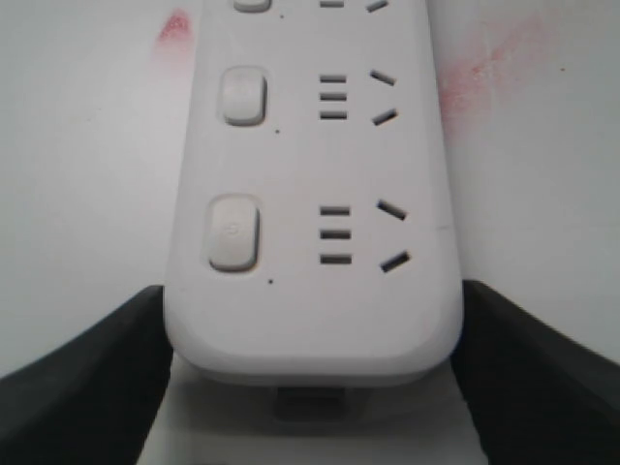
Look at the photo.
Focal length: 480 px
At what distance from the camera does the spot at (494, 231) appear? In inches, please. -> 5.8
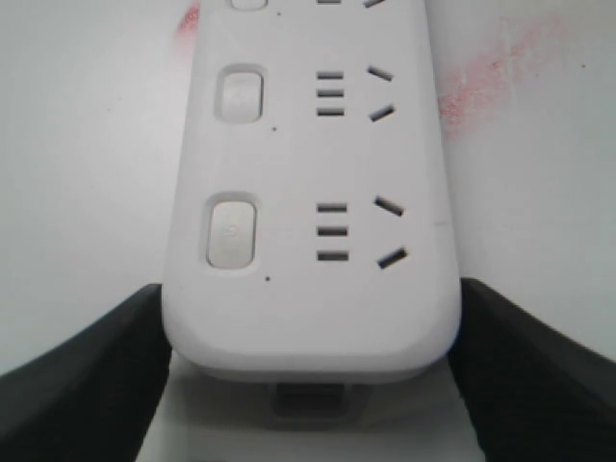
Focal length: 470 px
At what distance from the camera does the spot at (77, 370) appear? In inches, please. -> 3.3
